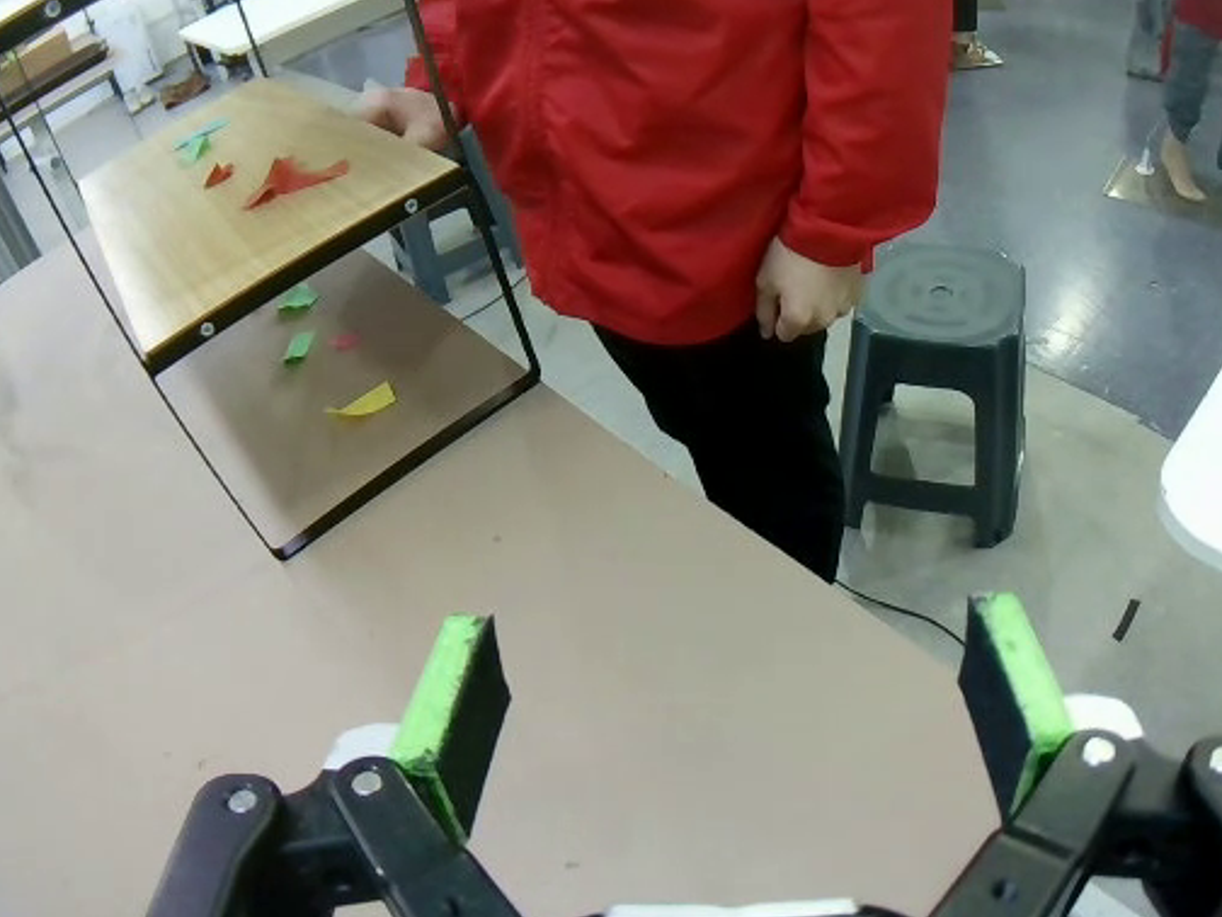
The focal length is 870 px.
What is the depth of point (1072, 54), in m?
3.008
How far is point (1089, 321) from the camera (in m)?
1.840
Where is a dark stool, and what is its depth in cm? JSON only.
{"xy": [939, 319], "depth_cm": 127.3}
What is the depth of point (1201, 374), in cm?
165.5
